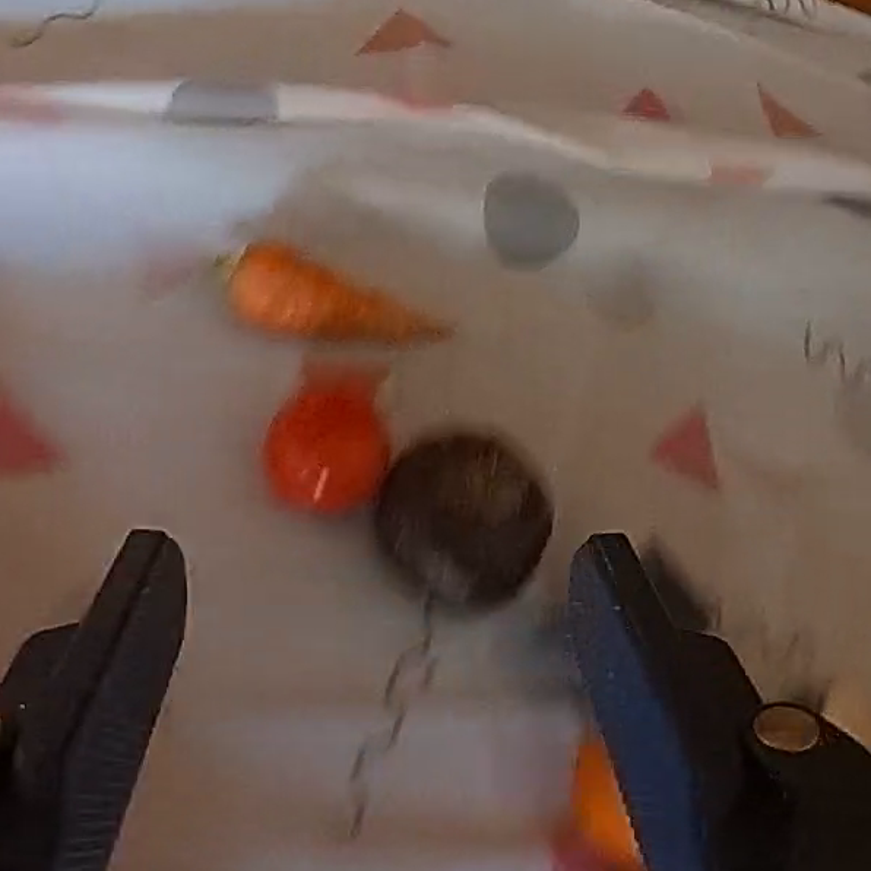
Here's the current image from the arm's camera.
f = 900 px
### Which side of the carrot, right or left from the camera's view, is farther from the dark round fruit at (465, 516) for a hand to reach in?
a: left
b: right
a

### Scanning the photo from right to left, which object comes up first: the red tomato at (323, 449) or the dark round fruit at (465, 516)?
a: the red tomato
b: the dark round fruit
b

